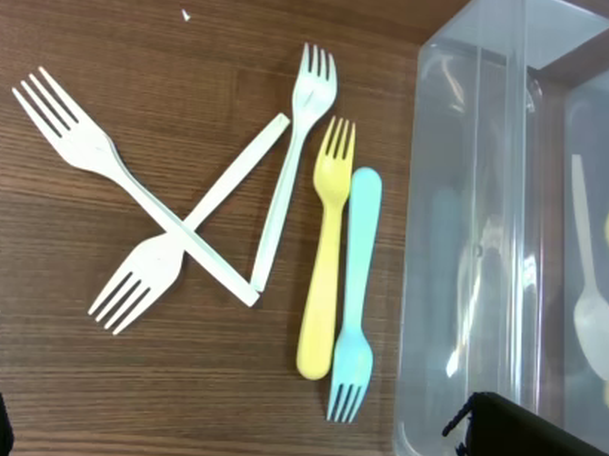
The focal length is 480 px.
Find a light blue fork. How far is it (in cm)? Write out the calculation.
Location: (352, 364)
Endpoints: (346, 420), (372, 169)
Size in the image = sqrt((372 - 346)**2 + (420 - 169)**2) = 252 px
Actual size ~ 15.6 cm
Depth = focal length * actual size / size in the image = 480 * 15.6 / 252 = 29.7 cm
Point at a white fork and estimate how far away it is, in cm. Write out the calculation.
Location: (317, 85)
Endpoints: (269, 272), (325, 52)
Size in the image = sqrt((325 - 269)**2 + (272 - 52)**2) = 227 px
Actual size ~ 14.9 cm
Depth = focal length * actual size / size in the image = 480 * 14.9 / 227 = 31.5 cm
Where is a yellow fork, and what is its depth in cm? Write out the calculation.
Location: (333, 167)
Endpoints: (312, 379), (338, 119)
Size in the image = sqrt((338 - 312)**2 + (379 - 119)**2) = 261 px
Actual size ~ 16.5 cm
Depth = focal length * actual size / size in the image = 480 * 16.5 / 261 = 30.3 cm
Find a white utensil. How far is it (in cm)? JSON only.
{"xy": [79, 140], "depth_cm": 26.4}
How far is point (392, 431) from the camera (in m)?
0.294
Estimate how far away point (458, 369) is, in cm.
28.3
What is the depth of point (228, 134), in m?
0.293
